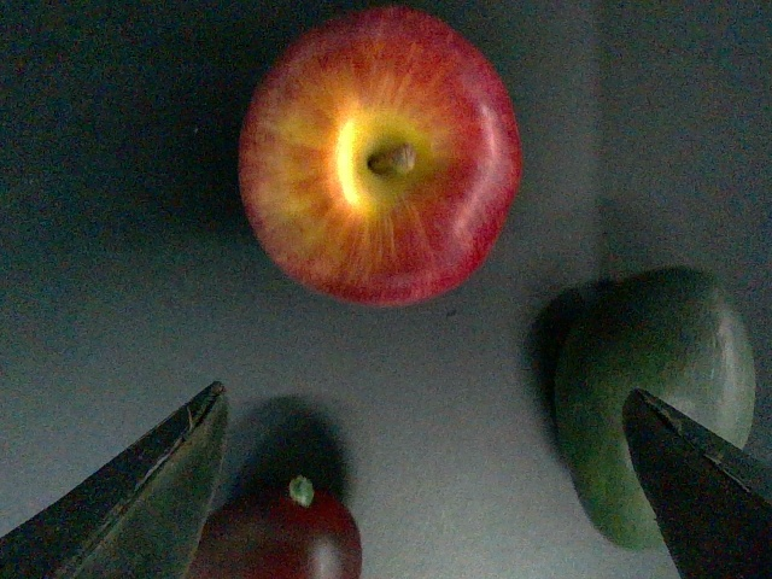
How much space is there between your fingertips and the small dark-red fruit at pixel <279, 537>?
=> 8.4cm
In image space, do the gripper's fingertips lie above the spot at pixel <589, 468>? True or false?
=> true
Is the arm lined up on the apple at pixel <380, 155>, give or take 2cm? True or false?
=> false
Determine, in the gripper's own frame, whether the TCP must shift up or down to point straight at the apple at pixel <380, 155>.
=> up
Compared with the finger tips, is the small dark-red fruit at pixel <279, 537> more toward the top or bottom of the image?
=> bottom
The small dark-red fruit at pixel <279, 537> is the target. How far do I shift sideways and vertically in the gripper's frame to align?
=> 4.1cm to the left, then 7.1cm down
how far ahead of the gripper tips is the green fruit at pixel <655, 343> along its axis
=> 4.3cm
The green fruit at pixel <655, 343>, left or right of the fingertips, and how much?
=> 7.4cm to the right
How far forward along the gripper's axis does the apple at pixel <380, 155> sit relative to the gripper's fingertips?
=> 4.2cm
